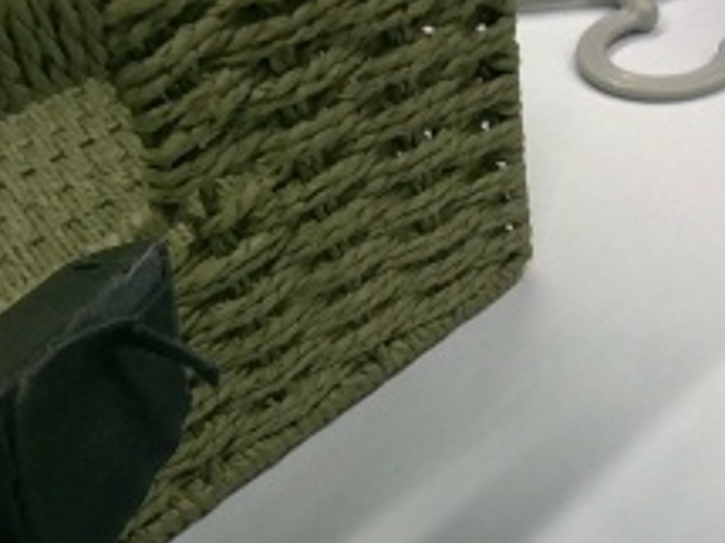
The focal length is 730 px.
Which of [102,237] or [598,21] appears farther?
[598,21]

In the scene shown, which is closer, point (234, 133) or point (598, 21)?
point (234, 133)

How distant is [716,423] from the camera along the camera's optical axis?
162 millimetres

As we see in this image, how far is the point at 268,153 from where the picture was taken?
144 millimetres

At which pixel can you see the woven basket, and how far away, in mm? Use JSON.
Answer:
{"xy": [311, 119], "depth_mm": 146}

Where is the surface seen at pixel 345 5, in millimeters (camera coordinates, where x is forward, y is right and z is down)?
(138, -3, -49)

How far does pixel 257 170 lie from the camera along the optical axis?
0.148m

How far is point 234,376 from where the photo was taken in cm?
16.3

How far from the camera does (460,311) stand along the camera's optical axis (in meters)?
0.197

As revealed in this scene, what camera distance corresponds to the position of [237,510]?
0.172 metres

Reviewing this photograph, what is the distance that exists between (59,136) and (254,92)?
215mm

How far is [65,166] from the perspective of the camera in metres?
0.302

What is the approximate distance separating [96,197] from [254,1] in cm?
17.5

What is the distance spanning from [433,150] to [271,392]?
6.7 cm

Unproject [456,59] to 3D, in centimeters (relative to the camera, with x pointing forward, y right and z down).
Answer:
(16.0, 2.1, -4.6)

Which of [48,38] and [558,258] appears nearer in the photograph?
[48,38]

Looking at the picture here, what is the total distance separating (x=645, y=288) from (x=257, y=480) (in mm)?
115

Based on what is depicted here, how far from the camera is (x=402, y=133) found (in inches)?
6.34
